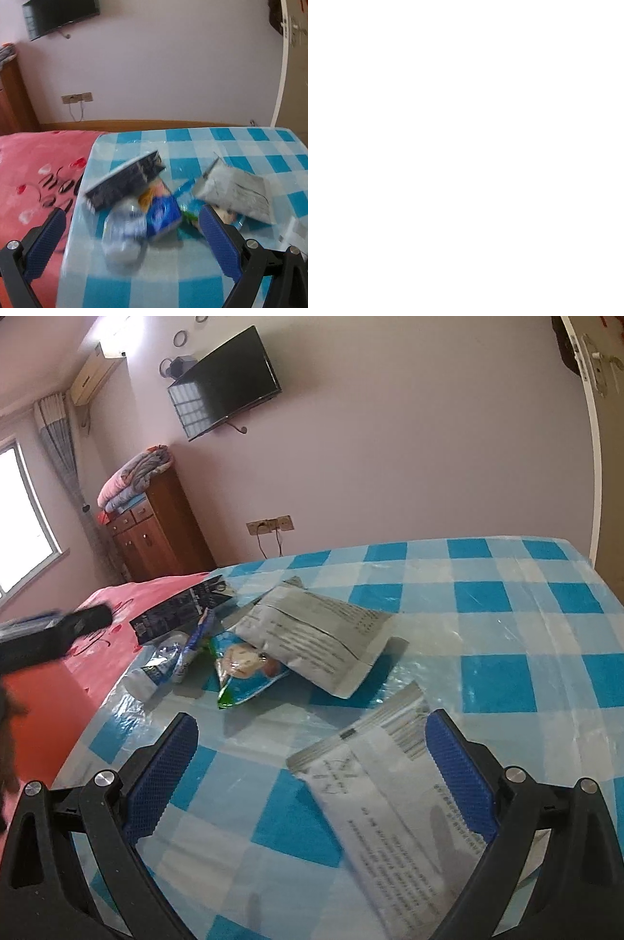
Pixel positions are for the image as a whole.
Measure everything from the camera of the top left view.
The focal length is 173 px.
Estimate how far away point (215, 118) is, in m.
1.337
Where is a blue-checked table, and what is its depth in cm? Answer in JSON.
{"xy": [191, 292], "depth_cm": 14.8}
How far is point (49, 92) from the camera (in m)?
1.514
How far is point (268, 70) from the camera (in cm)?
90.1
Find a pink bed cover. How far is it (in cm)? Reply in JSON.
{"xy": [8, 174], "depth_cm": 52.3}
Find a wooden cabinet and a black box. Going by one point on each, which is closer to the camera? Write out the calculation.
Wooden cabinet: at (0, 103), depth: about 136.2 cm
Black box: at (124, 179), depth: about 23.5 cm
Compare the depths: 23.5 < 136.2
Closer to the camera: black box
